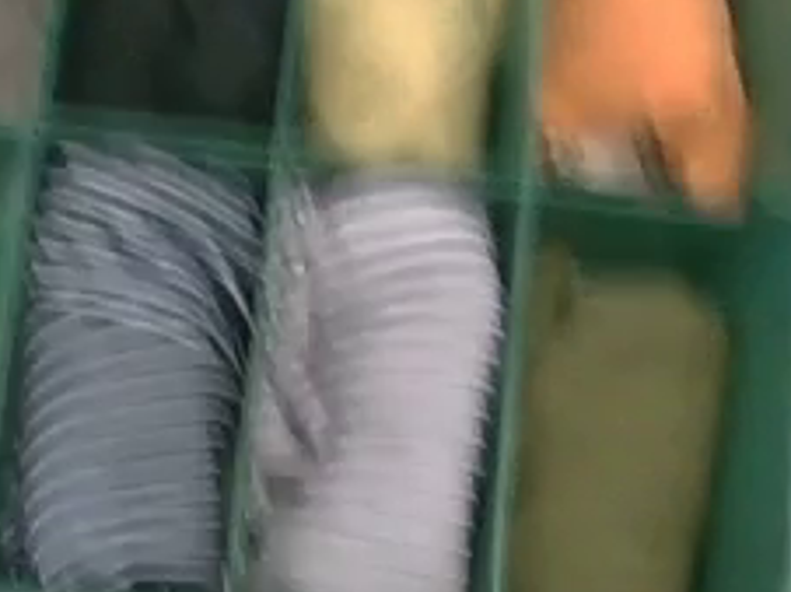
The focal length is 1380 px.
Q: How wide must the gripper open to fit around the striped cloth seen at x=148, y=243? I need it in cm. Roughly is fine. Use a full sentence.
A: The striped cloth seen at x=148, y=243 is roughly 5 centimetres across.
Q: The striped cloth seen at x=148, y=243 — how long is it? I need it in cm. Roughly is fine. Use a full sentence.
A: Physically, the striped cloth seen at x=148, y=243 is about 11 centimetres in length.
